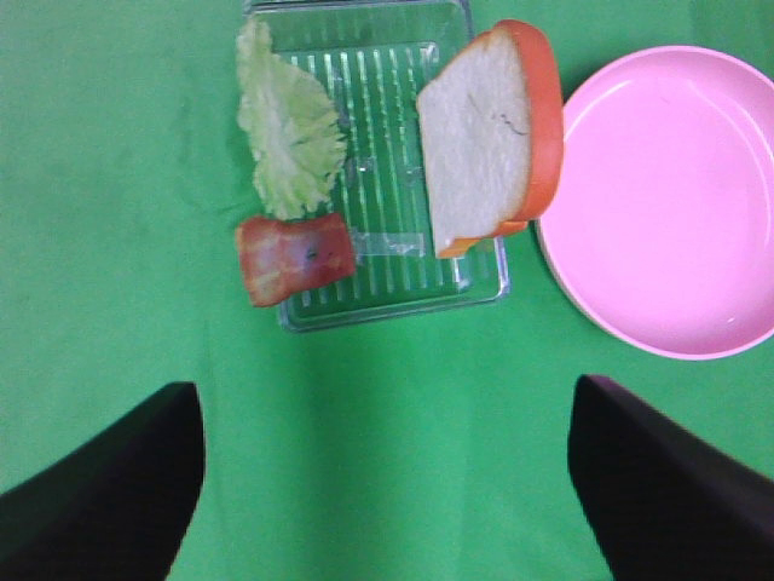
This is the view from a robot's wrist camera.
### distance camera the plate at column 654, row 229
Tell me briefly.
Approximately 41.6 cm.

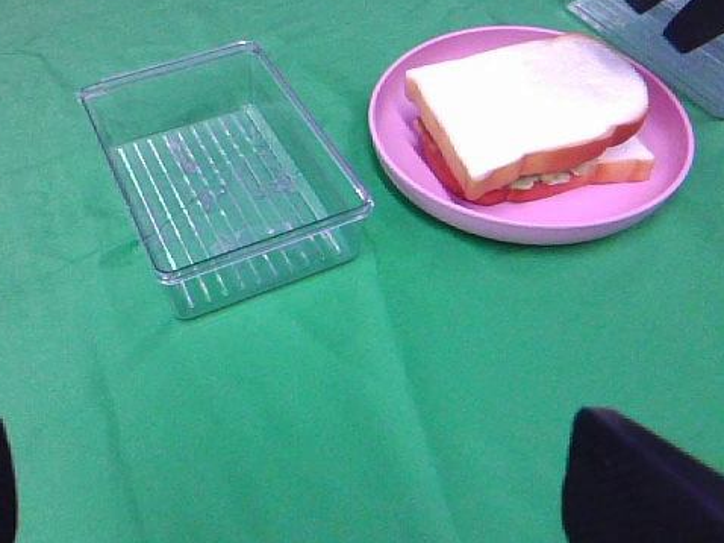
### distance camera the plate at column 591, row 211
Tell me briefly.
Approximately 47.8 cm.

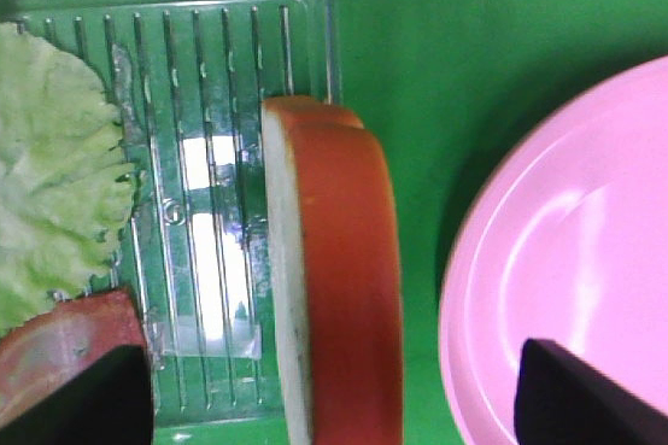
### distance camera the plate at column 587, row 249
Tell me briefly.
Approximately 24.7 cm.

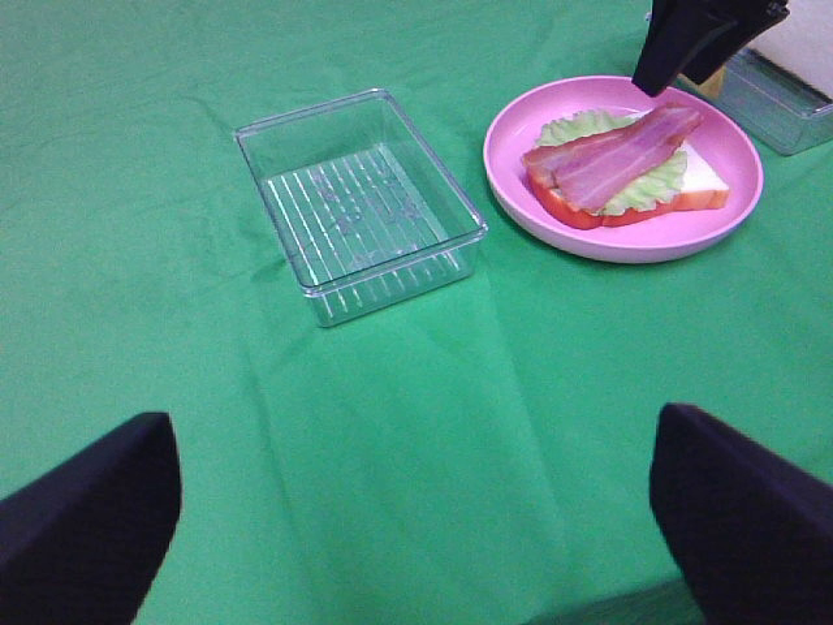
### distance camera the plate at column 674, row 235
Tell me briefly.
Approximately 47.9 cm.

